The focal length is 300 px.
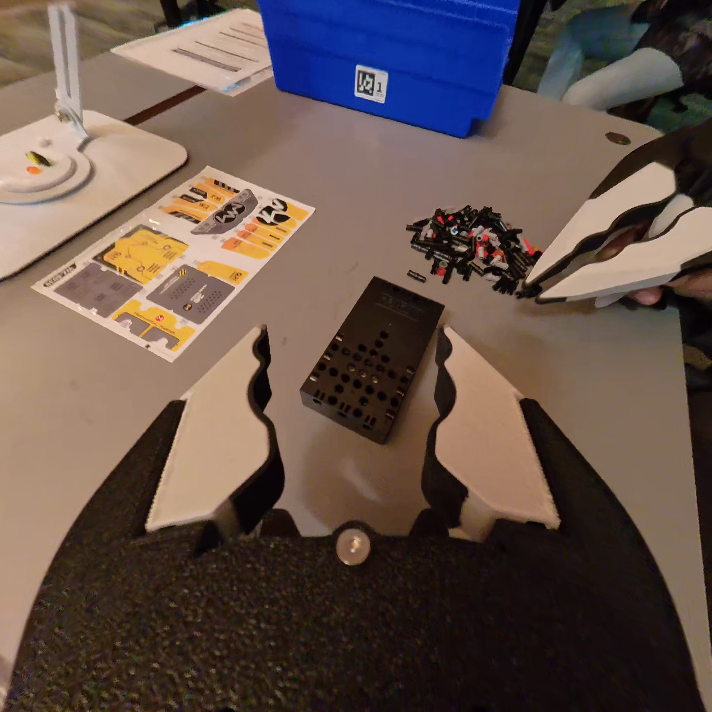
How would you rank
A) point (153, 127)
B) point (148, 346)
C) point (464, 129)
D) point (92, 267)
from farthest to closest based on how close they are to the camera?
point (464, 129) → point (153, 127) → point (92, 267) → point (148, 346)

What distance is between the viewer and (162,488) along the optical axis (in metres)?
0.065

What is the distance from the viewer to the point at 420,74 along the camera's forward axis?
1.115 ft

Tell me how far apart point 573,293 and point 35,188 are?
1.387ft

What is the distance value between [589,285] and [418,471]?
14.5cm

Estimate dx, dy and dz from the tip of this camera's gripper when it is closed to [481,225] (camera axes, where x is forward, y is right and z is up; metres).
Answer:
(0.137, 0.122, 0.112)

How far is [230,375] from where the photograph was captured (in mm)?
98

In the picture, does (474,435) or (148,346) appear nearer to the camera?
(474,435)

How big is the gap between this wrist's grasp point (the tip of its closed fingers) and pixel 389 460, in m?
0.085

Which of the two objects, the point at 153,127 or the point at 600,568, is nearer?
the point at 600,568

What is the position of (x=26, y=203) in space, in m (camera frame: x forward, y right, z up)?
(0.253, -0.279, 0.129)

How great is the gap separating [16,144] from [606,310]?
1.898ft

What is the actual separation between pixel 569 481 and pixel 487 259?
0.243m

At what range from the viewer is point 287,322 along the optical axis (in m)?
0.224

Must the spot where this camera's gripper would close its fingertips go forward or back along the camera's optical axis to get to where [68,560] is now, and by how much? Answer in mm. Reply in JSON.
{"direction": "back", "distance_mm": 100}

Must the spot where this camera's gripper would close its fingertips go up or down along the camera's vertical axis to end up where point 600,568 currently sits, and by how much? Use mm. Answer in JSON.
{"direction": "down", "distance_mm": 52}

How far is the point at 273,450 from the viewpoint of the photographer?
74 mm

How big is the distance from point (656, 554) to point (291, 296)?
10.99 inches

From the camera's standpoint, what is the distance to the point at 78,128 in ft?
0.985

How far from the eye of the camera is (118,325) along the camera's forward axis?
21.0cm

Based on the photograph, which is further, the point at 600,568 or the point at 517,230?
the point at 517,230

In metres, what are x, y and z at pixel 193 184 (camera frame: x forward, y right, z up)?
(0.293, -0.159, 0.168)

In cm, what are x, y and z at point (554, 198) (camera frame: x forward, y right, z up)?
(33.3, 22.2, 17.6)

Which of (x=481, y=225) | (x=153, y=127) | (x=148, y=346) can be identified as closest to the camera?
(x=148, y=346)

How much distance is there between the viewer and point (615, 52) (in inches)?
53.35

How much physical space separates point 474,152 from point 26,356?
1.546 feet

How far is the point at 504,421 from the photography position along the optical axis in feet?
0.270
